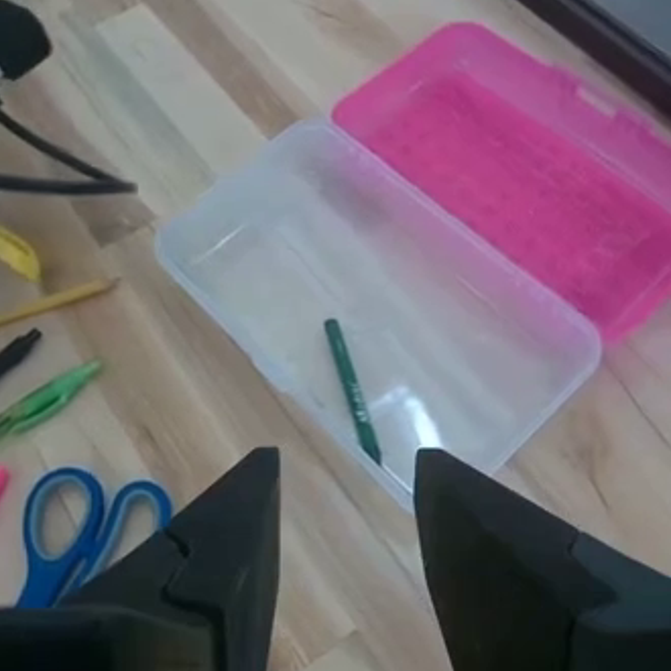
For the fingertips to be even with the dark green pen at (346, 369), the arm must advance 24 cm.
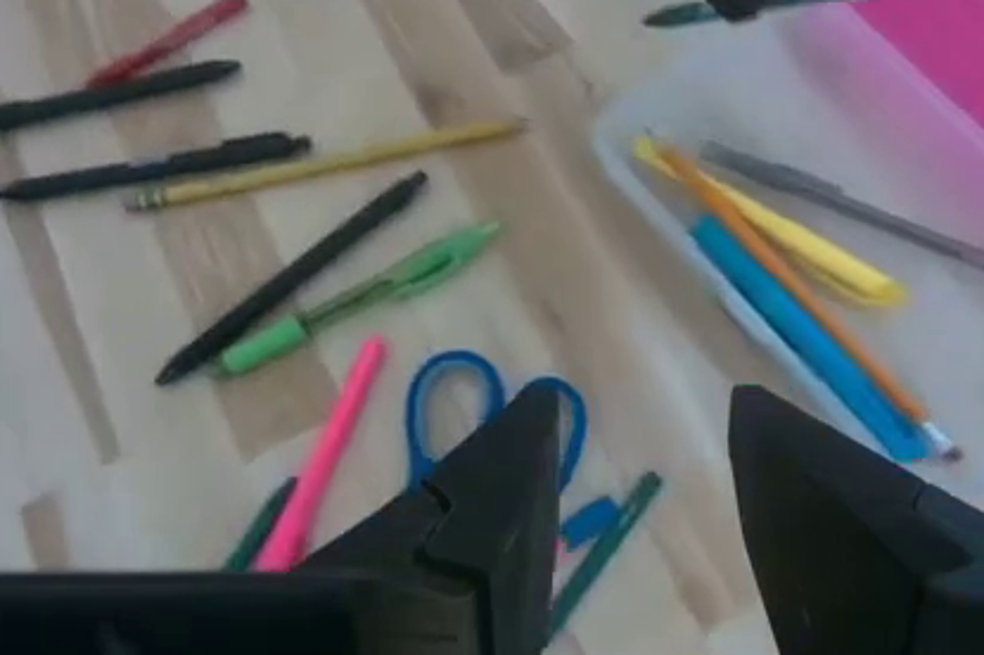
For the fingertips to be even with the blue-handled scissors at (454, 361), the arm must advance 20 cm.
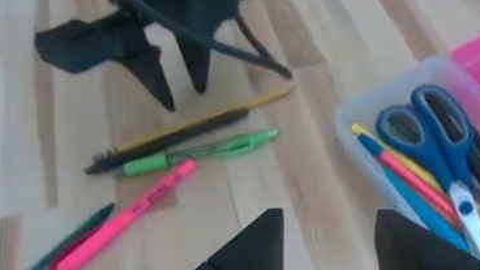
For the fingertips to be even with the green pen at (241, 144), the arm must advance 25 cm.
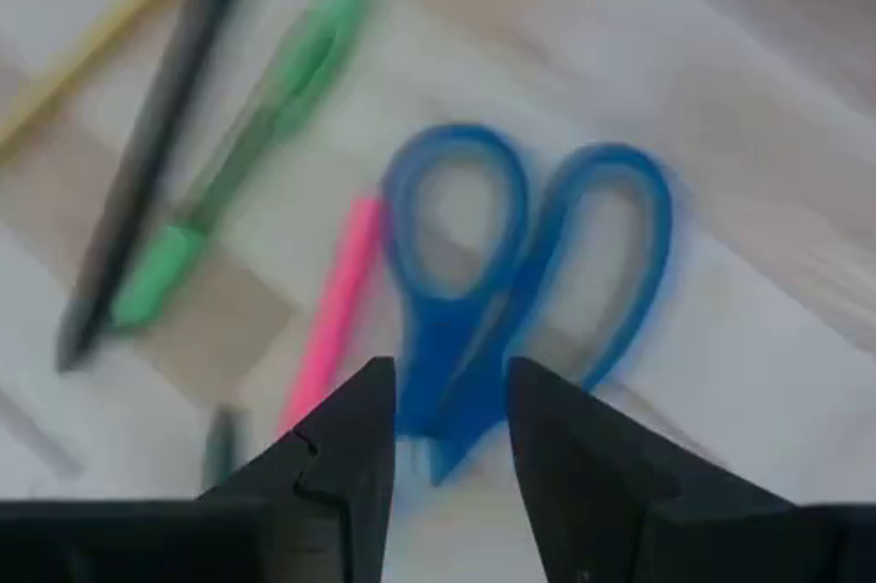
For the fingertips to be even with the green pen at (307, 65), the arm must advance 8 cm.
